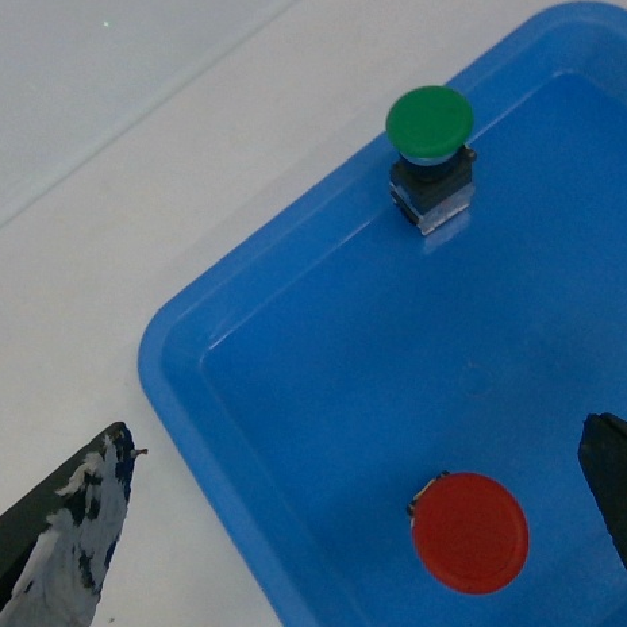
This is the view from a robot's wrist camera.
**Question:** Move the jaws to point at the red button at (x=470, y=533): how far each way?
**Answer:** right: 4.3 cm, then down: 8.3 cm

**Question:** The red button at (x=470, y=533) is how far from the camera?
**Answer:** 18.1 cm

